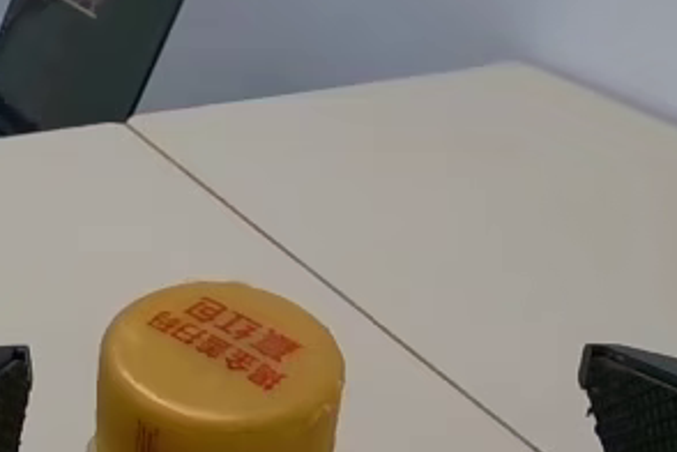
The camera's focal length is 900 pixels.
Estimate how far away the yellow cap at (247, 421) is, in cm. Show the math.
True size ≈ 2.3 cm
Opposite edges: (98, 408), (334, 430)
Size in the image = √((334 - 98)² + (430 - 408)²) = 237 px
Distance from the camera = focal length × true size / size in the image = 900 × 2.3 / 237 = 8.7 cm
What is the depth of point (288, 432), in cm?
8.4
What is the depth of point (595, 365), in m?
0.101
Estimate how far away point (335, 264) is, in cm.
46.4
